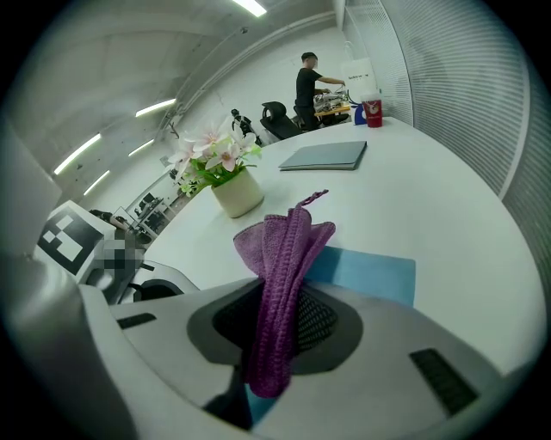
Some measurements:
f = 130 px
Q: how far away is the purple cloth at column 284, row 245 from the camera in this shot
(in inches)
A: 4.0 in
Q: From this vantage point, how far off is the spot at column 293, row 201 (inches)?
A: 9.4 in
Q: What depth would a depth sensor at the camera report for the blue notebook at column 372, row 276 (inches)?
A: 3.6 in
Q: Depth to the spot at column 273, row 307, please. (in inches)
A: 3.3 in
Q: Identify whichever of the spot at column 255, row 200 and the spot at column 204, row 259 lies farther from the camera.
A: the spot at column 255, row 200
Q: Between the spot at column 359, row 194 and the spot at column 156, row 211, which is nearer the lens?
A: the spot at column 359, row 194
